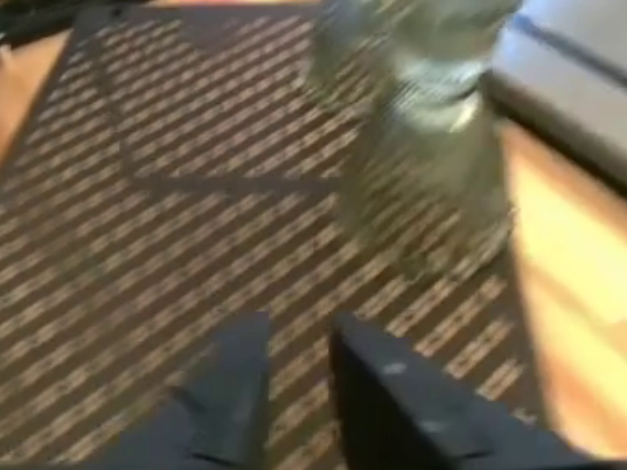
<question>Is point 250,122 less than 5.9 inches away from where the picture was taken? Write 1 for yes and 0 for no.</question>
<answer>0</answer>
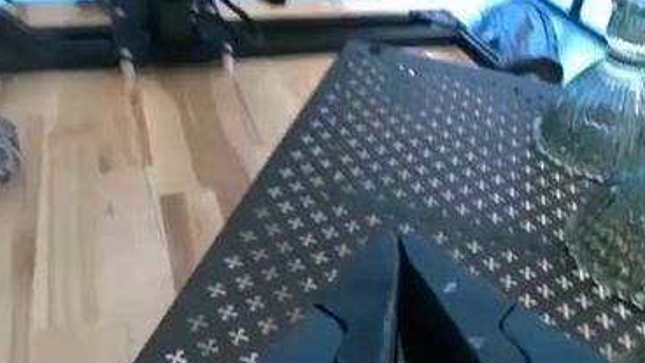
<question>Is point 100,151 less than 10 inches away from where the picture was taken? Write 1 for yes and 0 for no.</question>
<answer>0</answer>
